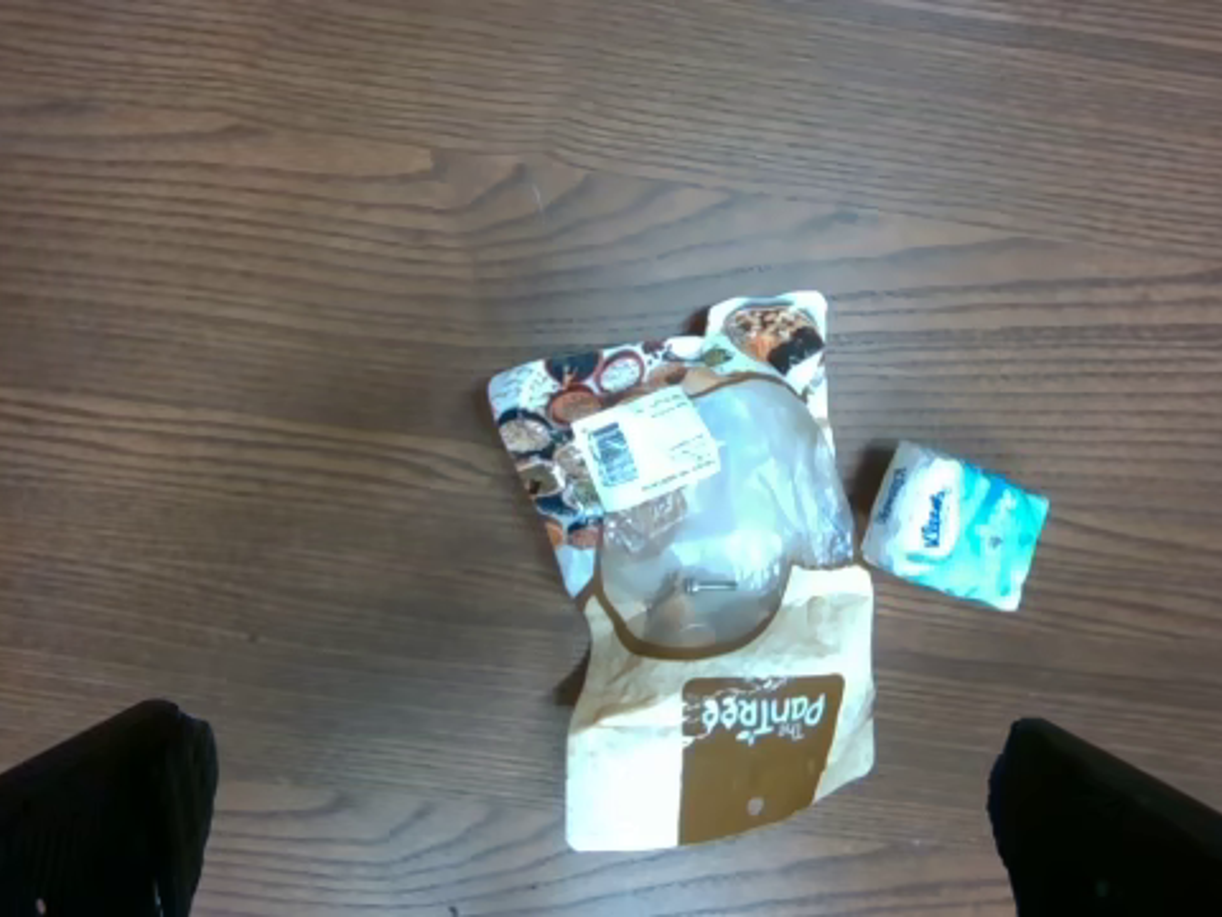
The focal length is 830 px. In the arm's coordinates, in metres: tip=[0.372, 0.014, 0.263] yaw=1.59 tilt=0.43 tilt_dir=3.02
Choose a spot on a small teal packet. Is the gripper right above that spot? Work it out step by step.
Small teal packet: pixel (953, 536)
Going straight down, the gripper lands at: (556, 525)
Gap right in the picture ≈ 0.159 m
Gap up in the picture ≈ -0.004 m
Picture right, in the arm's axes = (cos(yaw), sin(yaw)) = (cos(1.59), sin(1.59)) = (-0.019, 1.000)
Picture up, in the arm's axes = (-sin(yaw), cos(yaw)) = (-1.000, -0.019)
Move = gap right × picture right + gap up × picture up = 0.159 × (-0.019, 1.000) + (-0.004) × (-1.000, -0.019) = (0.001, 0.159) m
Goal = tip + move = (0.372, 0.014) + (0.001, 0.159) = (0.373, 0.173) m
Length of the move = √(0.001² + 0.159²) = 0.159 m
Lined up (within 0.02 m)? 0.159 ≥ 0.02, so no
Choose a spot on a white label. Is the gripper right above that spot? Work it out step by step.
White label: pixel (647, 444)
Going straight down, the gripper lands at: (556, 525)
Gap right in the picture ≈ 0.035 m
Gap up in the picture ≈ 0.032 m
Picture right, in the arm's axes = (cos(yaw), sin(yaw)) = (cos(1.59), sin(1.59)) = (-0.019, 1.000)
Picture up, in the arm's axes = (-sin(yaw), cos(yaw)) = (-1.000, -0.019)
Move = gap right × picture right + gap up × picture up = 0.035 × (-0.019, 1.000) + 0.032 × (-1.000, -0.019) = (-0.033, 0.034) m
Goal = tip + move = (0.372, 0.014) + (-0.033, 0.034) = (0.339, 0.048) m
Length of the move = √((-0.033)² + 0.034²) = 0.047 m
Lined up (within 0.02 m)? 0.047 ≥ 0.02, so no
